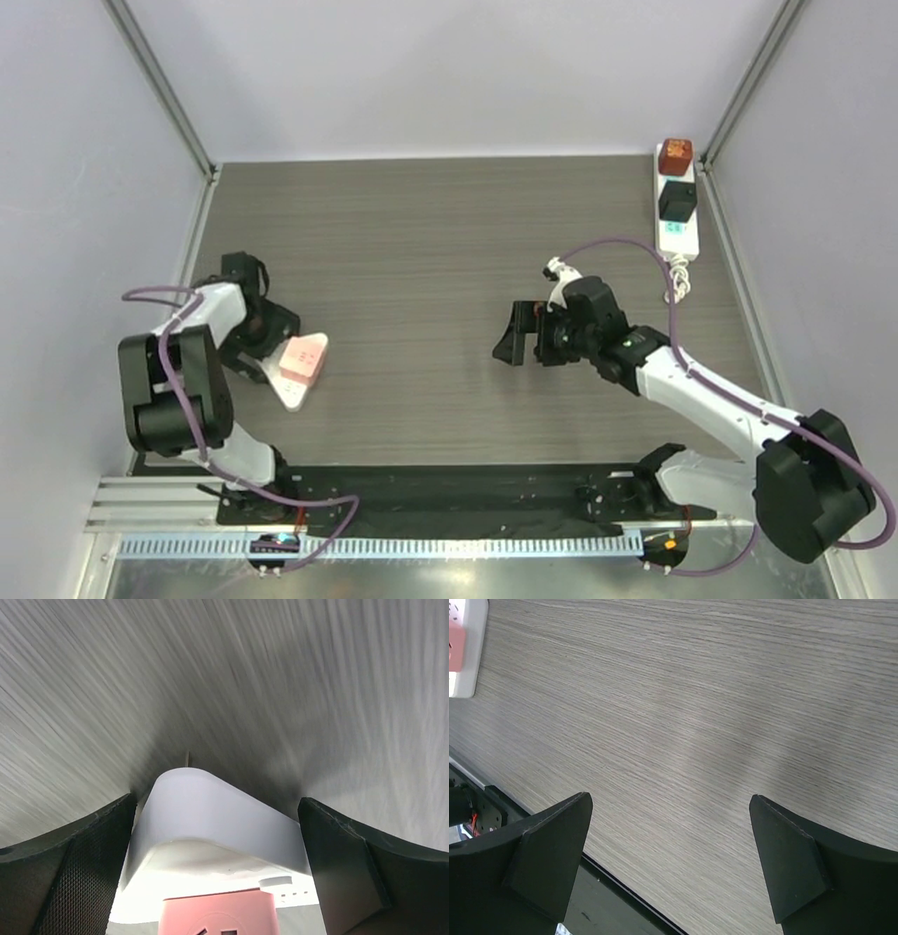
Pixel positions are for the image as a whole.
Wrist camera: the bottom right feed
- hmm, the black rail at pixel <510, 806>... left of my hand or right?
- left
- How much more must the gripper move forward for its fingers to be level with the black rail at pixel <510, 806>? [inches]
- about 5.1 in
